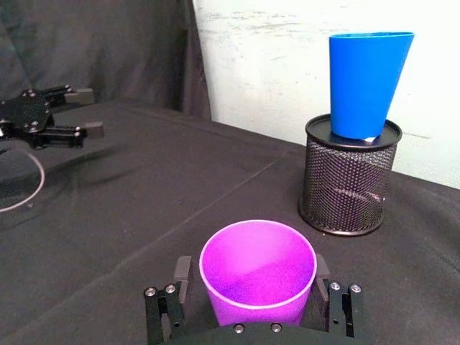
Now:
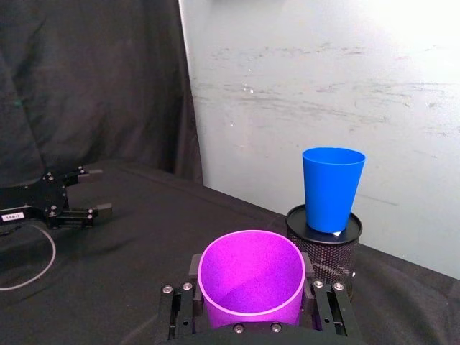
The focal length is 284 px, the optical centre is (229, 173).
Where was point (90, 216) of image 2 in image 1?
[77, 134]
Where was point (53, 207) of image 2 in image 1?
[34, 123]
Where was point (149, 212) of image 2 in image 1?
[151, 145]
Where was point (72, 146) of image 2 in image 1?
[69, 84]
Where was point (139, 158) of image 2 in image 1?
[142, 99]
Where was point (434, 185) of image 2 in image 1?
out of view
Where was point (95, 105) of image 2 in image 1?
[90, 37]
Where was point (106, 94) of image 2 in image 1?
[101, 24]
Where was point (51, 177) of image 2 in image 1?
[32, 94]
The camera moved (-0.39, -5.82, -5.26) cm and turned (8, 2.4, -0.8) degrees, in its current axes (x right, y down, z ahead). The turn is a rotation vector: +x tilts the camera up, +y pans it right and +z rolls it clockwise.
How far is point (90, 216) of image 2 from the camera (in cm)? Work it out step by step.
Same point in image 1: (77, 134)
Lens distortion: small
With the camera's turn undone = (77, 134) rotated by (-8, -2.4, 0.8) degrees = (63, 171)
Parallax in y = 171 - 216 = -45 px
Pixels from centre = 171 - 173 = -2 px
Depth = (focal length · move down - pixels from centre · move ahead) / parallax = (284 · (-5.82) - (-2) · (-5.26)) / (-45) = (-1652.88 - 10.52) / (-45) = -1663.4 / (-45) = 37.0 cm
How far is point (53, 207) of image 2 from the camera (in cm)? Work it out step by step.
Same point in image 1: (34, 123)
Lens distortion: small
With the camera's turn undone = (34, 123) rotated by (-8, -2.4, 0.8) degrees = (20, 159)
Parallax in y = 159 - 207 = -48 px
Pixels from centre = 159 - 173 = -14 px
Depth = (focal length · move down - pixels from centre · move ahead) / parallax = (284 · (-5.82) - (-14) · (-5.26)) / (-48) = (-1652.88 - 73.64) / (-48) = -1726.52 / (-48) = 36.0 cm
